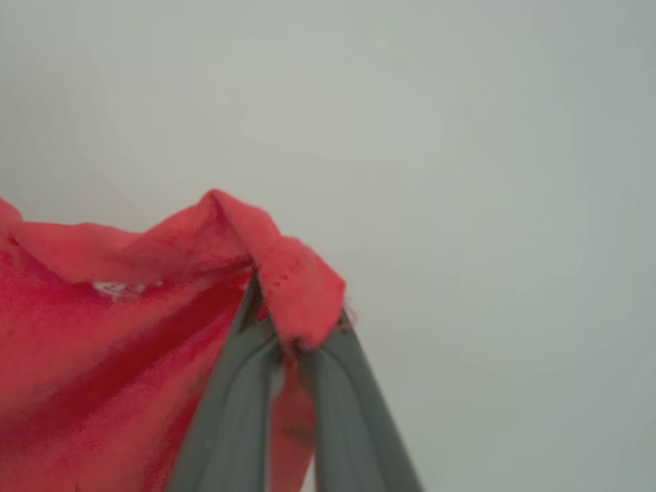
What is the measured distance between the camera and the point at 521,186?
1.083 feet

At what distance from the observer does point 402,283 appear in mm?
340

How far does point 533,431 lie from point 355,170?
26.3 cm

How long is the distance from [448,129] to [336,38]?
0.118 m

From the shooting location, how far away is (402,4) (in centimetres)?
35.1

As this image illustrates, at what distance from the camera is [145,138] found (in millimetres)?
319

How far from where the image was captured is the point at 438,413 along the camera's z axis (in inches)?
15.00

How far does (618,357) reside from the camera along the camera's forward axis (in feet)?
1.128

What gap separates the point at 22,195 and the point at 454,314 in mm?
371

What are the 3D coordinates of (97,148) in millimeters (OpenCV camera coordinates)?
(-181, -77, 326)

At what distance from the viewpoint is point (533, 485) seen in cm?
39.9

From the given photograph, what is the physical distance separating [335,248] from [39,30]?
0.279 m

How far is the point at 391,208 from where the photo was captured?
1.047 ft

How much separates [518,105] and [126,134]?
304 millimetres

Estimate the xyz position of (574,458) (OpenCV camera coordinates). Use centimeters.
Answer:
(20.6, 17.8, 38.3)

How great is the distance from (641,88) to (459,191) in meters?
0.173

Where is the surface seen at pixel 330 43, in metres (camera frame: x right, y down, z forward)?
(0.002, -0.168, 0.360)

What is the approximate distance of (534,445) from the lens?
0.383 m
